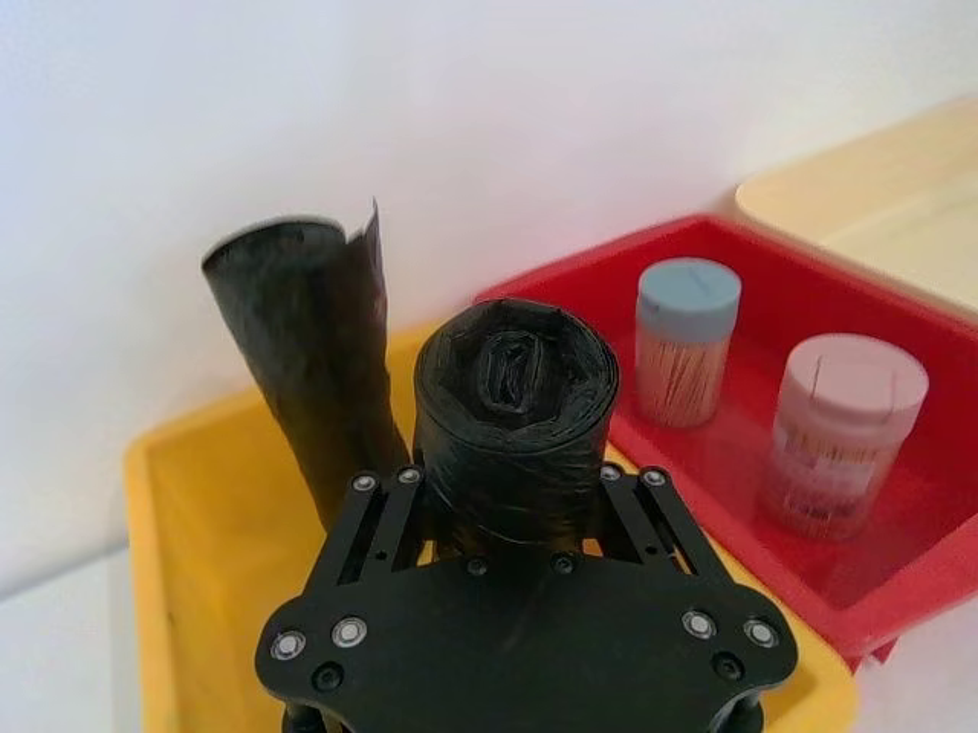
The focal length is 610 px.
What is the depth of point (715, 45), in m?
0.349
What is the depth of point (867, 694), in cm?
22.5
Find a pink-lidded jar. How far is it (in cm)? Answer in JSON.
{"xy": [853, 390], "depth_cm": 23.1}
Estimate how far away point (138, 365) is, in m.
0.286
